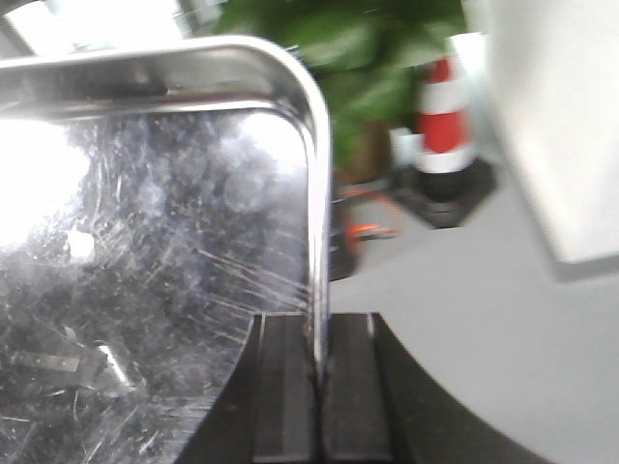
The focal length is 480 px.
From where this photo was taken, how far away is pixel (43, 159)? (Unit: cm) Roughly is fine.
21 centimetres
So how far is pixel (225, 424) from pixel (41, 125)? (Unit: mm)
184 millimetres
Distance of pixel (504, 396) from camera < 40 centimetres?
nope
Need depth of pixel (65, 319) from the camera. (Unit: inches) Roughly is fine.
8 inches
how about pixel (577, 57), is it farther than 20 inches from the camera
yep
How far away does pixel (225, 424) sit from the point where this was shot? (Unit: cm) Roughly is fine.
8 centimetres
